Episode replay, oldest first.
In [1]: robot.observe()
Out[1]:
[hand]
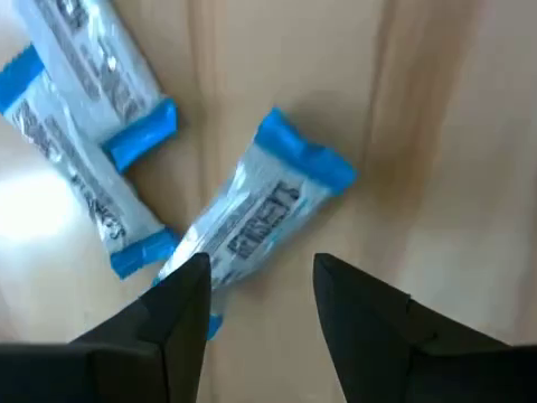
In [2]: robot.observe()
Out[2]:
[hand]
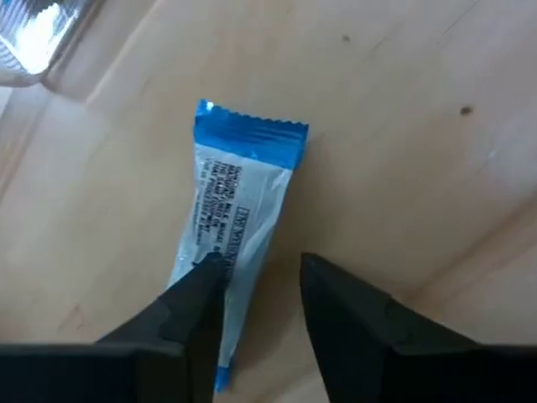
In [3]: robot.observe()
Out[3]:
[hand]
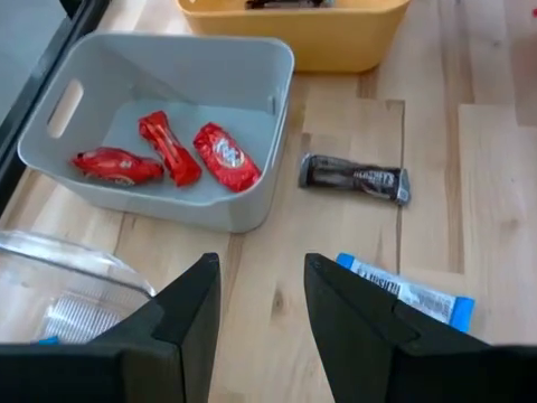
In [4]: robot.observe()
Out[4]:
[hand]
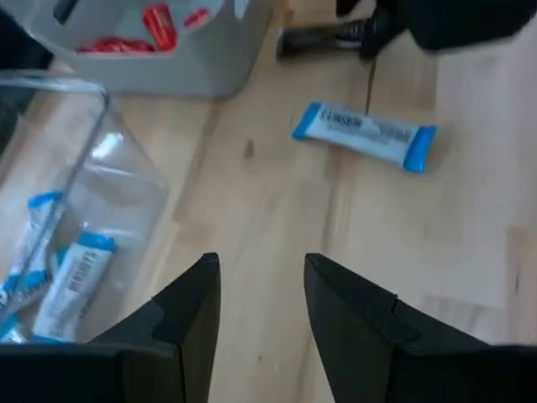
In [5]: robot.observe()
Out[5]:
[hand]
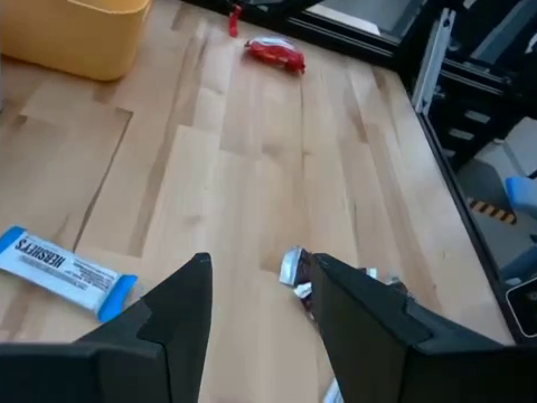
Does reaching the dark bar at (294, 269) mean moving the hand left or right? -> Right.
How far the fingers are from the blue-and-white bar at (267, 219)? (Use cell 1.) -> 1.6 cm.
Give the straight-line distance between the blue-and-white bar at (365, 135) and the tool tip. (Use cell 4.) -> 17.6 cm.
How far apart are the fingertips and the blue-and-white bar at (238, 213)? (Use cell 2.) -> 2.2 cm.
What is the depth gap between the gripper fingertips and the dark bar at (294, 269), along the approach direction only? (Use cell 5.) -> 14.8 cm.
